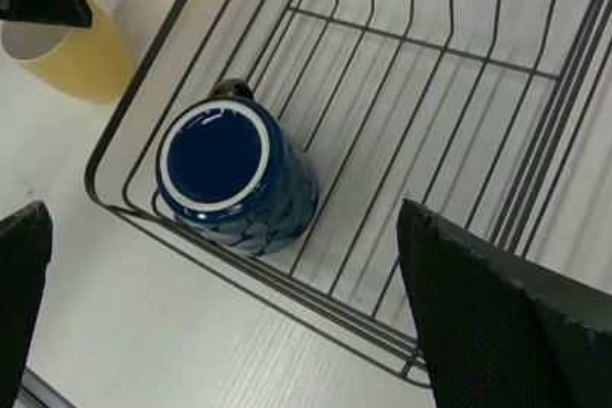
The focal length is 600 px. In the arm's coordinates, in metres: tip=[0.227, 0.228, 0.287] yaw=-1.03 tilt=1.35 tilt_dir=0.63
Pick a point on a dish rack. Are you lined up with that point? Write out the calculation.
Dish rack: at (425, 35)
Going straight down, the gripper lands at: (385, 341)
Error right in the image: about 0.057 m
Error up in the image: about 0.215 m
Image right, in the arm's axes = (cos(yaw), sin(yaw)) = (cos(-1.03), sin(-1.03)) = (0.515, -0.857)
Image up, in the arm's axes = (-sin(yaw), cos(yaw)) = (0.857, 0.515)
Move = error right * image right + error up * image up = 0.057 * (0.515, -0.857) + 0.215 * (0.857, 0.515) = (0.214, 0.062) m
Goal = tip + move = (0.227, 0.228) + (0.214, 0.062) = (0.441, 0.290) m
Length of the move = sqrt(0.214^2 + 0.062^2) = 0.223 m
Lined up (within 0.02 m)? 0.223 >= 0.02, so no
